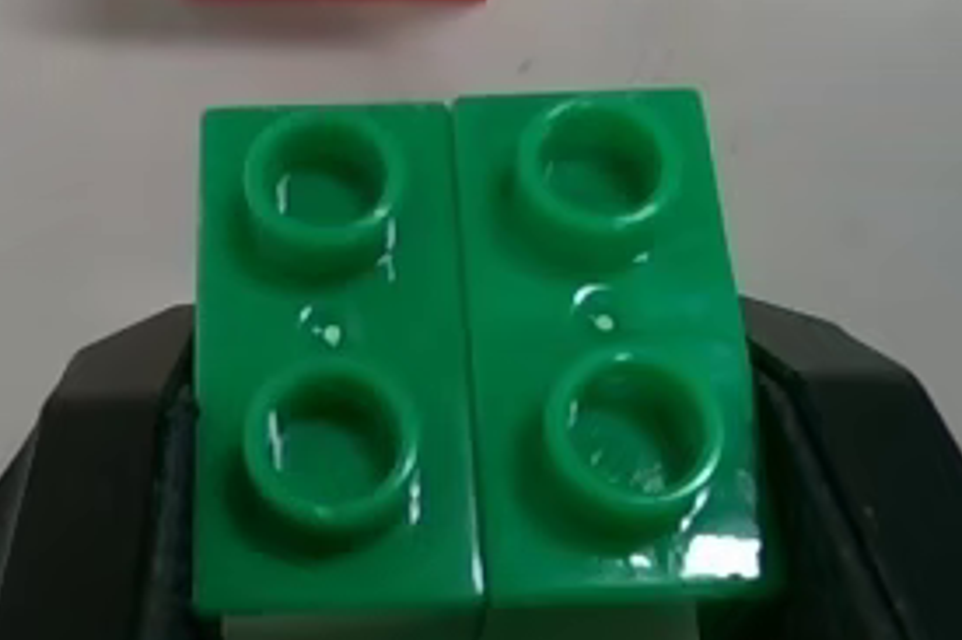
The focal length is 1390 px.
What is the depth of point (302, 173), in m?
0.09
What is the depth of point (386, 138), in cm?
8.3
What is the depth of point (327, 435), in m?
0.08
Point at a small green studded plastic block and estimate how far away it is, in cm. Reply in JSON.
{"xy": [337, 561], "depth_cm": 7.3}
